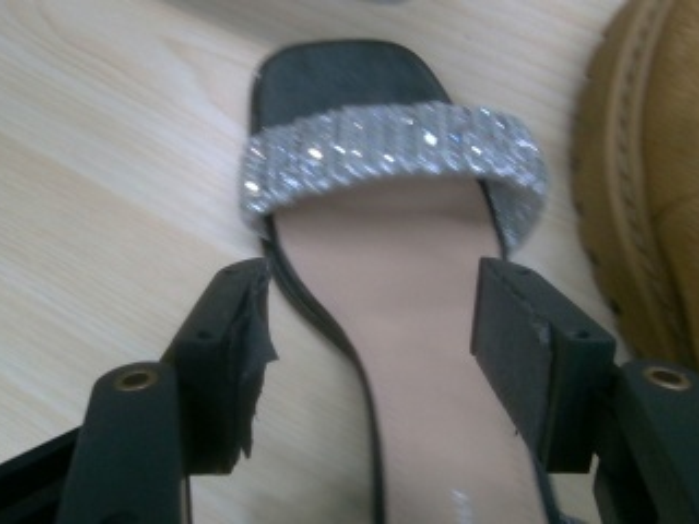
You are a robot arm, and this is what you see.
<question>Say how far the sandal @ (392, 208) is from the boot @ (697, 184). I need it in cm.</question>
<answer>About 8.9cm apart.</answer>
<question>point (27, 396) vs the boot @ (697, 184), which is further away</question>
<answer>Point (27, 396) is the more distant one.</answer>
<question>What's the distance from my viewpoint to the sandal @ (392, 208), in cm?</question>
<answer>About 17.4cm.</answer>
